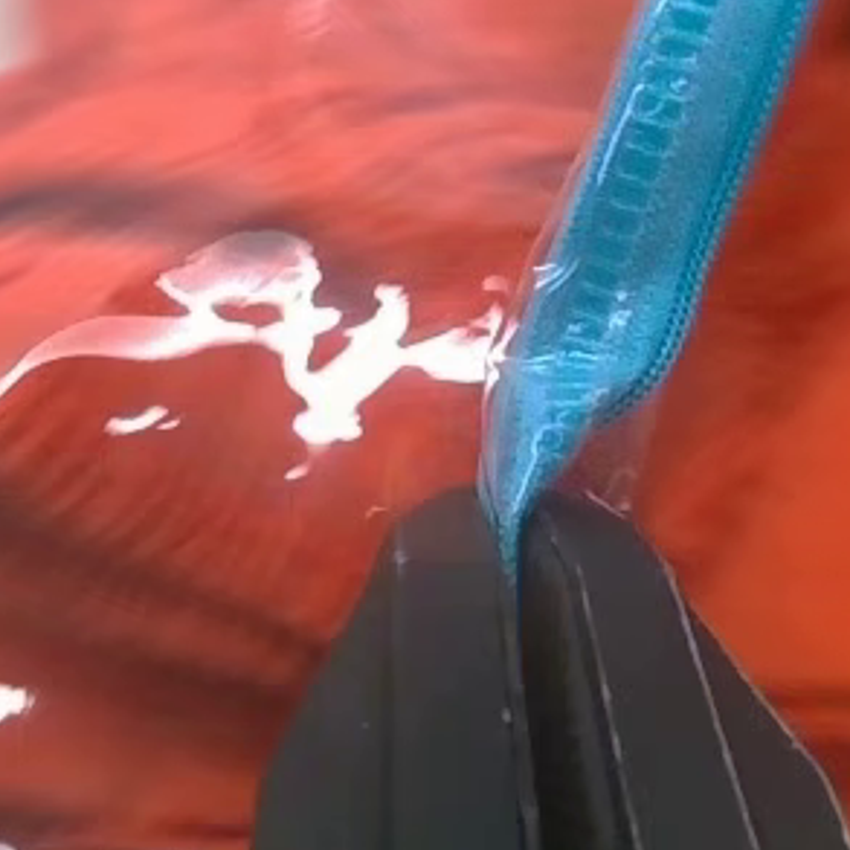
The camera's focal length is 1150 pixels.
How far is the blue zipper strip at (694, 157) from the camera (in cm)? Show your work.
Actual span ≈ 1.3 cm
Edges: (602, 121), (748, 179)
Span in the image = sqrt((748 - 602)^2 + (179 - 121)^2) = 157 px
Distance = focal length * actual span / span in the image = 1150 * 1.3 / 157 = 9.5 cm
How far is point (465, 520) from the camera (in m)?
0.081
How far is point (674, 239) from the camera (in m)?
0.094
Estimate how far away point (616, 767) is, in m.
0.062
